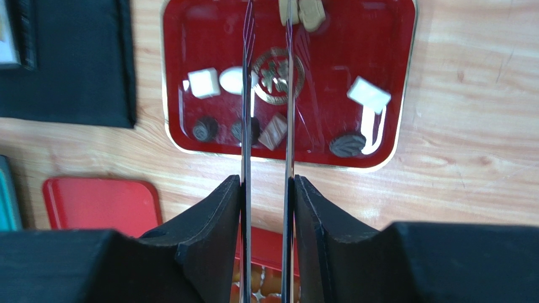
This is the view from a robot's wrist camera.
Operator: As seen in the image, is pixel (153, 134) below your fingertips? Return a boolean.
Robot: False
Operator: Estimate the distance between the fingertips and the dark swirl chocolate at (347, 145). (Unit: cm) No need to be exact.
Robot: 15cm
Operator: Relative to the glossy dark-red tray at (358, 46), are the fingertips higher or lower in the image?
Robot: Lower
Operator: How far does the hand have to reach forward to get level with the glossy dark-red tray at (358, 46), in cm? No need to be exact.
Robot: 16cm
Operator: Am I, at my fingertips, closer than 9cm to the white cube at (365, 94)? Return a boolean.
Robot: False
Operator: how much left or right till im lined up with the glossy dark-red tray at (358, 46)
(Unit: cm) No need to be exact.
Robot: Right 9cm
